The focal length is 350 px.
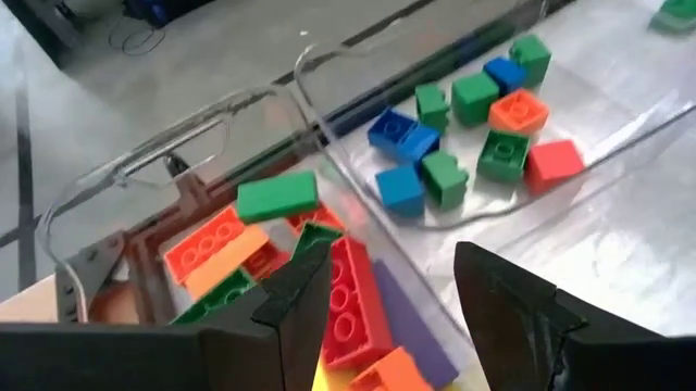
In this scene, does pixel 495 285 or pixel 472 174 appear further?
pixel 472 174

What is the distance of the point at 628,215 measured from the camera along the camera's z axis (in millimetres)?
248

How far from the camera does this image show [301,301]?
0.236 ft

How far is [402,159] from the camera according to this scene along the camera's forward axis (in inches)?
11.15

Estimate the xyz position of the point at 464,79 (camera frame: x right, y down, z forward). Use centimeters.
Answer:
(9.9, -10.3, 30.4)

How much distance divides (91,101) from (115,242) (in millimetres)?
2317

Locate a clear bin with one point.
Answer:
(163, 178)

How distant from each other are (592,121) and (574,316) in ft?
0.978

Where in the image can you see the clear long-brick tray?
[120,186]

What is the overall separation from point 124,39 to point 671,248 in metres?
2.996

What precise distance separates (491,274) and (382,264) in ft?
0.445

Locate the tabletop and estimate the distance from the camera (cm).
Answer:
(643, 235), 23.9 cm

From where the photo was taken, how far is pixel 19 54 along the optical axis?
2.567m

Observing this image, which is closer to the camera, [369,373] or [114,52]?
[369,373]

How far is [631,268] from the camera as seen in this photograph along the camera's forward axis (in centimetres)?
23.0

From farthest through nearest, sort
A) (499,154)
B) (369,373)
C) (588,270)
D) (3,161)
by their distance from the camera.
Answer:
(3,161) → (499,154) → (588,270) → (369,373)

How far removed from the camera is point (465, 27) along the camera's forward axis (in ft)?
1.135

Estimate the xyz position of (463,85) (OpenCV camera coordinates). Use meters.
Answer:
(0.097, -0.098, 0.301)

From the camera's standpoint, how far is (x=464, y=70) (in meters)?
0.340

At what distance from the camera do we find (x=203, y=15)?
91.49 inches
